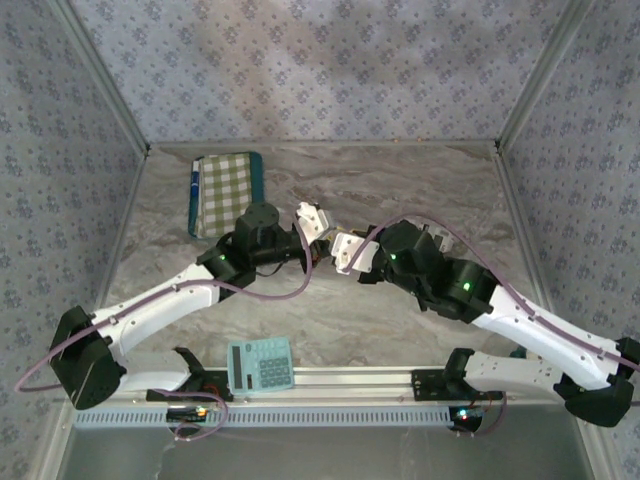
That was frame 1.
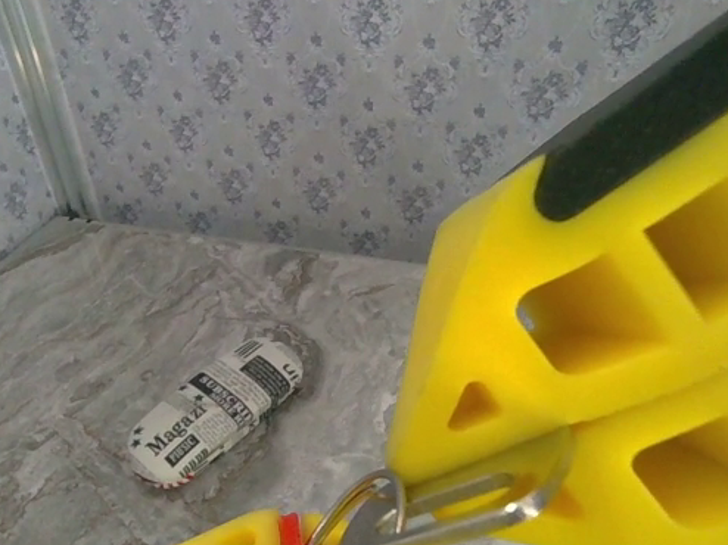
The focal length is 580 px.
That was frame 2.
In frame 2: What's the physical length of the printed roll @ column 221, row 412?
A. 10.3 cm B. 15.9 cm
B
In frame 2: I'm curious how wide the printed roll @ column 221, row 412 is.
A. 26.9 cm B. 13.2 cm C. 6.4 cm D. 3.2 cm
C
